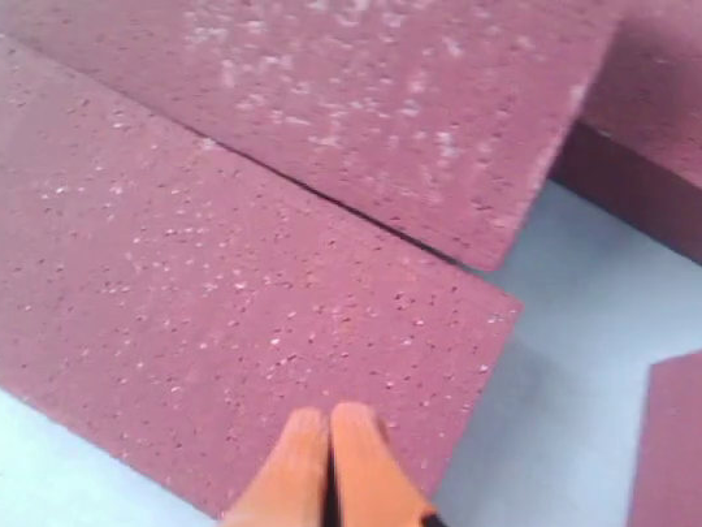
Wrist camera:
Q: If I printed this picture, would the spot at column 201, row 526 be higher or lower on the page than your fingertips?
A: lower
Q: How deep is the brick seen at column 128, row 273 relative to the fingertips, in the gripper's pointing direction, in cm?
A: about 11.6 centimeters
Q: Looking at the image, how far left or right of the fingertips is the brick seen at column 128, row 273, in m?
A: 0.072 meters to the left
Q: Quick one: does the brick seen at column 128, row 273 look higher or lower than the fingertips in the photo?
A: higher
